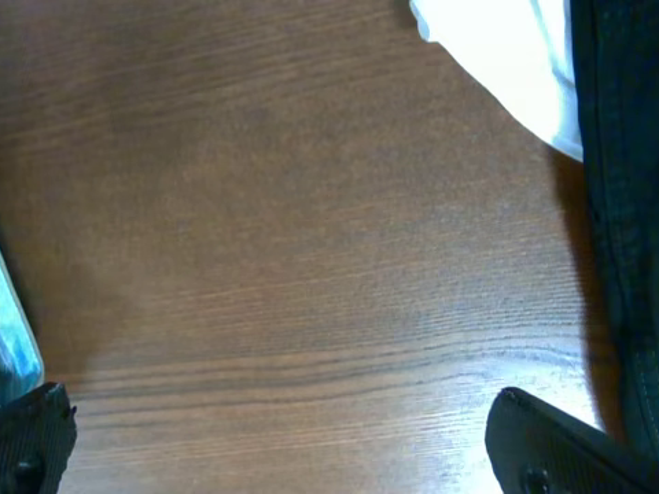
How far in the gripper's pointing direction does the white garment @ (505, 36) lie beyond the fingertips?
180 mm.
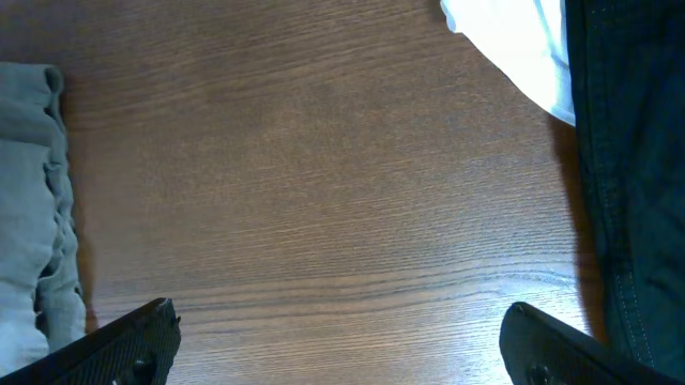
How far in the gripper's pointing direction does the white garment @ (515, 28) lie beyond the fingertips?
180 mm.
